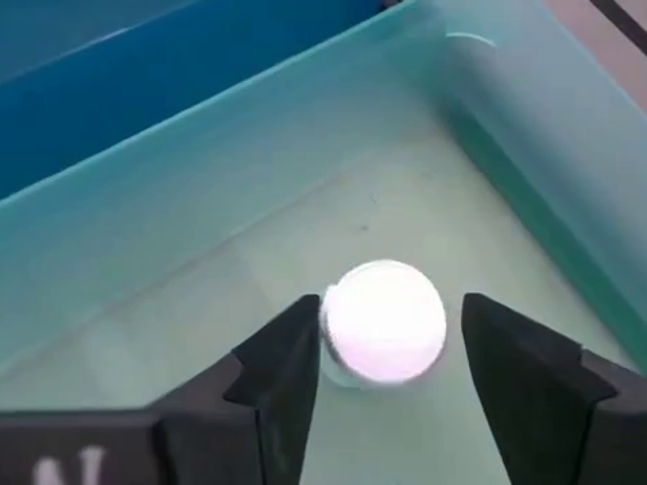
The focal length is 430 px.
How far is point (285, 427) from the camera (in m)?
0.068
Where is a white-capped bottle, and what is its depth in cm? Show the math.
Pixel: (382, 324)
Endpoints: (383, 260), (383, 387)
Apparent size = 387 - 260 = 127 px
Physical size: about 2.5 cm
Depth = focal length * physical size / apparent size = 430 * 2.5 / 127 = 8.5 cm
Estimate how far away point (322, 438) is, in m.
0.128
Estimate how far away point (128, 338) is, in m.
0.131
